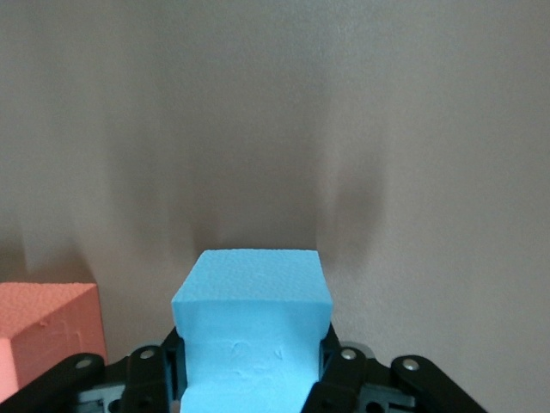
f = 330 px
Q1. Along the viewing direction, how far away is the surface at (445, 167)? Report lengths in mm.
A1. It's roughly 167 mm from the lens.

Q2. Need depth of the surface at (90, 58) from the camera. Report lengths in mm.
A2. Depth: 171 mm.

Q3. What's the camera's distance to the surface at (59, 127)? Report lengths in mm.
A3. Its depth is about 179 mm.

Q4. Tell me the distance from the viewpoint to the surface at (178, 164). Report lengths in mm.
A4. 177 mm.

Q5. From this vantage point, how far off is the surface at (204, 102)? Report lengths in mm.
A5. The surface at (204, 102) sits about 170 mm away.

